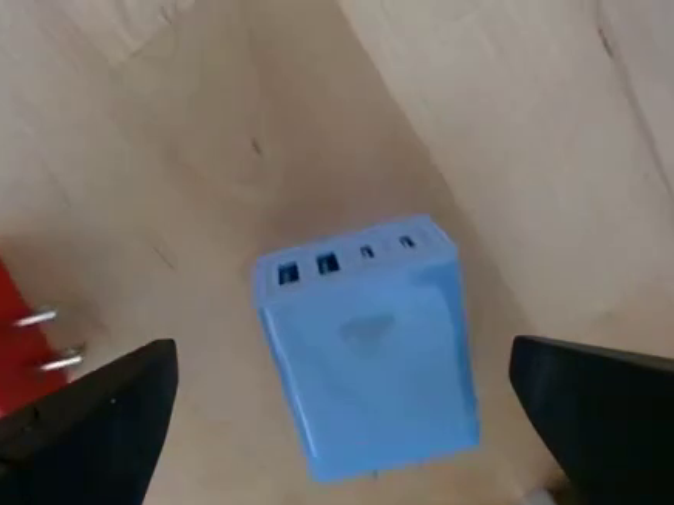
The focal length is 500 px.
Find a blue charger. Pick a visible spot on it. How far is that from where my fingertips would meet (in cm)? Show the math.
Where the fingertips would meet: at (352, 361), depth ≈ 10.9 cm
Blue charger: at (359, 292), depth ≈ 10.3 cm
Forward = object depth - fingertip depth = 10.3 - 10.9 = -0.6 cm
Right of the fingertips ≈ 0.1 cm
Down from the fingertips ≈ -1.5 cm
Straight-line distance = √(forward² + right² + down²) = √((-0.6)² + 0.1² + (-1.5)²) = 1.6 cm
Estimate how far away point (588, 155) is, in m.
0.124
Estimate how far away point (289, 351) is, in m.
0.106
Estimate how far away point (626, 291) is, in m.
0.142
